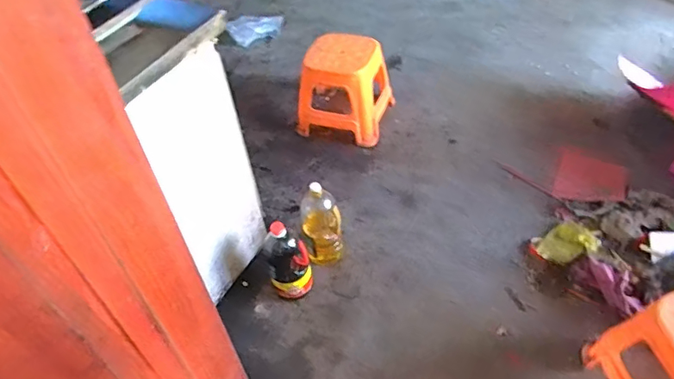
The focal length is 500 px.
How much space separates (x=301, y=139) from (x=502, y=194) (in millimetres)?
763

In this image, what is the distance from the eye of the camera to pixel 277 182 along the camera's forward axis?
68.68 inches

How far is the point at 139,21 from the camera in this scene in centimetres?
101.0

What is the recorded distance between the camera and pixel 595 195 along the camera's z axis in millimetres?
1576

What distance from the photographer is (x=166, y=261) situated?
2.360ft

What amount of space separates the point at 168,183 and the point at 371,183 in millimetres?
769

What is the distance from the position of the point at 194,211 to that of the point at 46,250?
0.691 meters

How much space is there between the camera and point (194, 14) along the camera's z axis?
1087mm

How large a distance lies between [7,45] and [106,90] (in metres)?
0.114

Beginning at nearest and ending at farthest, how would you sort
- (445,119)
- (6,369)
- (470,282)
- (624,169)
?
(6,369)
(470,282)
(624,169)
(445,119)

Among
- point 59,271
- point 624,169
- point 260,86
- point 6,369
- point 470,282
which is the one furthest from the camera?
point 260,86

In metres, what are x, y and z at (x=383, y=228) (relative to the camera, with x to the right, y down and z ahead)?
(0.147, 0.123, 1.573)

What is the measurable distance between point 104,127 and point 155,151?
1.707 feet

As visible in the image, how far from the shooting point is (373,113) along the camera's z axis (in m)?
1.832

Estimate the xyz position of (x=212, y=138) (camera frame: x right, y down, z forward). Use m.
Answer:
(-0.298, -0.123, 1.200)

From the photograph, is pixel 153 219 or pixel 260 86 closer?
pixel 153 219

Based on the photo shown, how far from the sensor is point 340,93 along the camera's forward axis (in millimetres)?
1940

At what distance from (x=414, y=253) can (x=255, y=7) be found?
1.709 meters

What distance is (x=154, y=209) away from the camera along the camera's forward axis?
66.4 cm

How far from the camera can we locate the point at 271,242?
50.82 inches

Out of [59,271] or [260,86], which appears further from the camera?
[260,86]

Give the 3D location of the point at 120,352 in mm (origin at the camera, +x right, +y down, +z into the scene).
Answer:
(-291, 219, 674)
